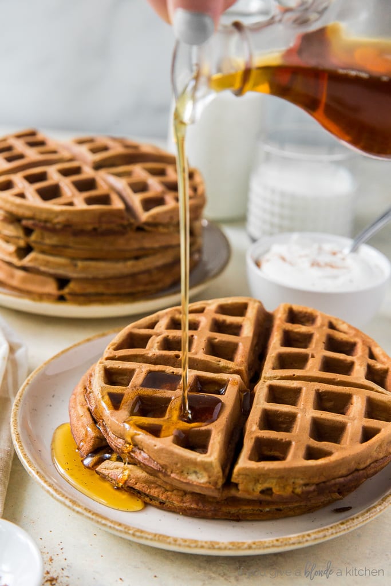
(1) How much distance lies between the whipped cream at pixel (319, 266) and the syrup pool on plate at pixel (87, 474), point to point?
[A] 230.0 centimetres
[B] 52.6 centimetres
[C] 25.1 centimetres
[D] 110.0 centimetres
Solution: C
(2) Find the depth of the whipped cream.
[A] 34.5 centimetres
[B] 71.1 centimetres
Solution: B
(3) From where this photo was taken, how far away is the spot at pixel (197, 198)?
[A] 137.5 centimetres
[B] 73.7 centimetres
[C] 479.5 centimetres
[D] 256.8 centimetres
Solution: B
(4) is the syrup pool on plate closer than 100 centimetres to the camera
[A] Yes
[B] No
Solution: A
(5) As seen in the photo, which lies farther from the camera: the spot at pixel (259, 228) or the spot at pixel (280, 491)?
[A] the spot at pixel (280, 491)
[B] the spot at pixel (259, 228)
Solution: B
